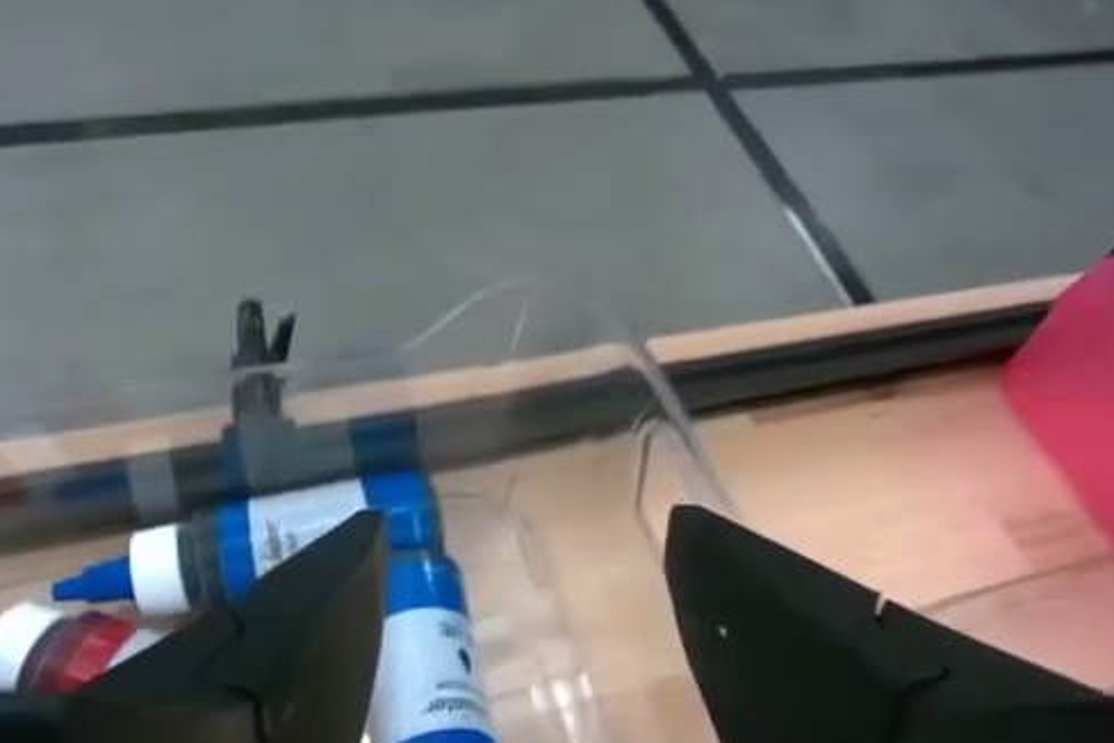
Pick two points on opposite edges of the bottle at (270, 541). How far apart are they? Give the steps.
True size ≈ 12.0 cm
Opposite edges: (52, 599), (434, 499)
Apparent size = √((434 − 52)² + (599 − 499)²) = 395 px
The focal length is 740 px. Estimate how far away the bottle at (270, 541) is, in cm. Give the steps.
Depth = focal length × true size / apparent size = 740 × 12.0 / 395 = 22.5 cm
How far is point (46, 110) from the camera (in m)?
1.73
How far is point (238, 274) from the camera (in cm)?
151.6
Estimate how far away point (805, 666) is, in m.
0.07
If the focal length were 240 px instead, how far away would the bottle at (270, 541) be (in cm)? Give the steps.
Depth = focal length × true size / apparent size = 240 × 12.0 / 395 = 7.3 cm
